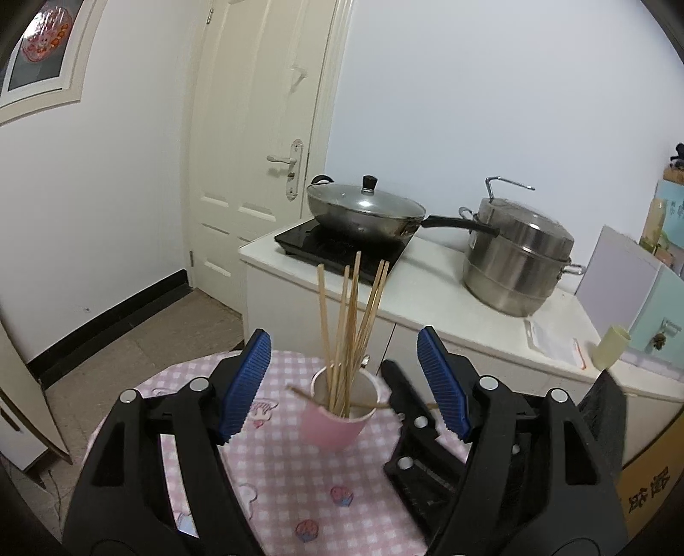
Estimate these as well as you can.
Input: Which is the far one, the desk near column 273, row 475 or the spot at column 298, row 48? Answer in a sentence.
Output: Between the desk near column 273, row 475 and the spot at column 298, row 48, the greater distance from the camera belongs to the spot at column 298, row 48.
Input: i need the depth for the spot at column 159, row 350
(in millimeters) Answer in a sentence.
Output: The depth of the spot at column 159, row 350 is 1095 mm.
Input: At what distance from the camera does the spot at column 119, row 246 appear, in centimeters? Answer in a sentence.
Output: In this image, the depth of the spot at column 119, row 246 is roughly 107.8 cm.
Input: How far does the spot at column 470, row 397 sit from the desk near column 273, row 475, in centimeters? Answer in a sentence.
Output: The distance of the desk near column 273, row 475 from the spot at column 470, row 397 is about 30.8 cm.
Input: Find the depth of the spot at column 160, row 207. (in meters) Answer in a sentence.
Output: Measured from the camera, the spot at column 160, row 207 is 1.265 m away.
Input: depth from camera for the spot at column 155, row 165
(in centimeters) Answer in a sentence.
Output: The distance from the camera to the spot at column 155, row 165 is 113.0 cm.
